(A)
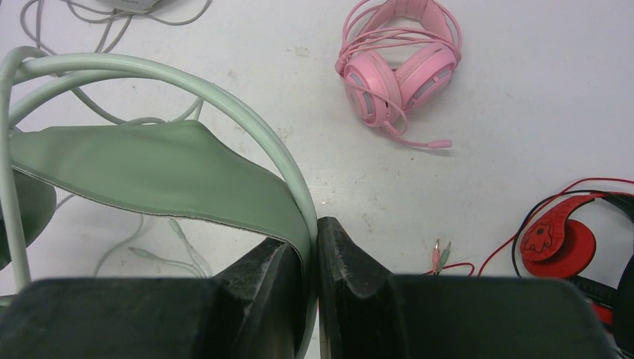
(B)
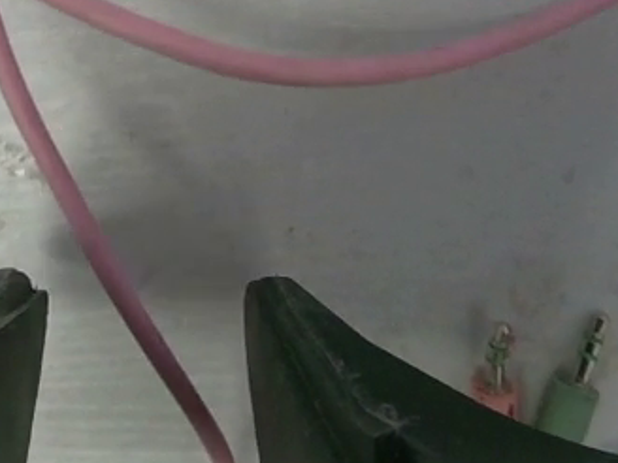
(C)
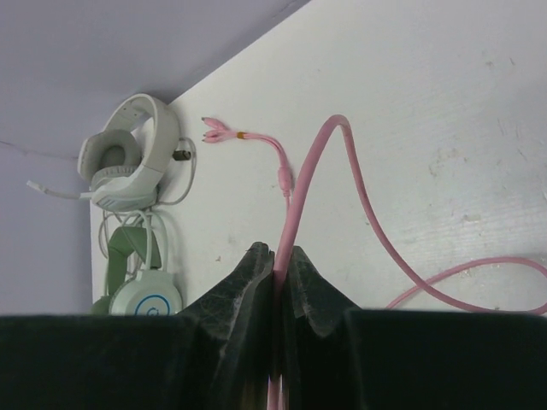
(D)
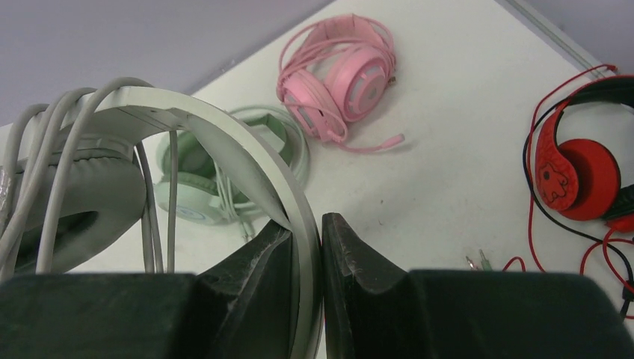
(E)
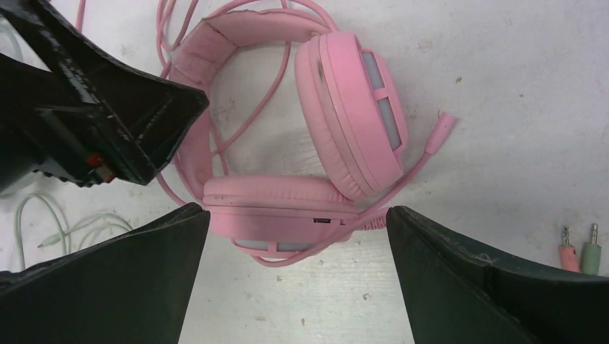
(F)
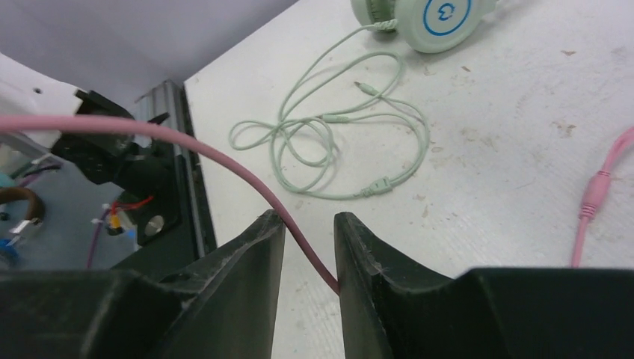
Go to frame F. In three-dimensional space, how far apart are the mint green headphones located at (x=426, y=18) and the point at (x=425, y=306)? 37.3 cm.
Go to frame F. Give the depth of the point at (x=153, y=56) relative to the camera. 63.3 cm.
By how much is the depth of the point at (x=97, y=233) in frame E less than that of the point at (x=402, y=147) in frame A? 14.6 cm.
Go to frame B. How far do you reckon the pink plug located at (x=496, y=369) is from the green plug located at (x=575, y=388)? 1.4 cm.
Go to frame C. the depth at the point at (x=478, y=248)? 29.5 cm.
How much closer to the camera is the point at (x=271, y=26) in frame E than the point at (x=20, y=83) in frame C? 32.5 cm.
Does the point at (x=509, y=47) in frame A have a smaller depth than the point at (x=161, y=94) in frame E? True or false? False.
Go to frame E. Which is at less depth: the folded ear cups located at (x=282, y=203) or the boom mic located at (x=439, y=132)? The folded ear cups.
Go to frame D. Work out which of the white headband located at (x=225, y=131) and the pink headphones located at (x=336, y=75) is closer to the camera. The white headband.
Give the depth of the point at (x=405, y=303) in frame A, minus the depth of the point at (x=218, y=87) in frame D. -56.2 cm.
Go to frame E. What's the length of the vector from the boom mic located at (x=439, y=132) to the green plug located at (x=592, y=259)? 12.7 cm.
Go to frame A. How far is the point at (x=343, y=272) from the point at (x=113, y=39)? 67.6 cm.
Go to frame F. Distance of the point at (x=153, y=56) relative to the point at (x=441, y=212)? 61.5 cm.
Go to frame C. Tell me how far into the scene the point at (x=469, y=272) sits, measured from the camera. 29.8 cm.
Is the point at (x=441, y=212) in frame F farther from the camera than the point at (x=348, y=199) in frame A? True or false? False.
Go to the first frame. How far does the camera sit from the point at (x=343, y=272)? 7.8 cm.
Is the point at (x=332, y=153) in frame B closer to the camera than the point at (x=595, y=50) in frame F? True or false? True.
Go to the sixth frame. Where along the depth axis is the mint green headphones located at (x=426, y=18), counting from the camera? 34.8 cm.
